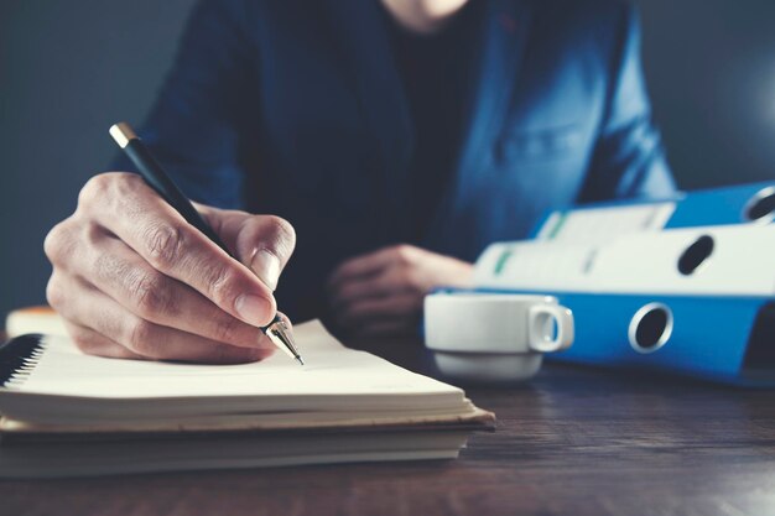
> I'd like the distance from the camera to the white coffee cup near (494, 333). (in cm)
The white coffee cup near (494, 333) sits about 76.3 centimetres away.
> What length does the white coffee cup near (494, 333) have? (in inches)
I'd say 4.0 inches.
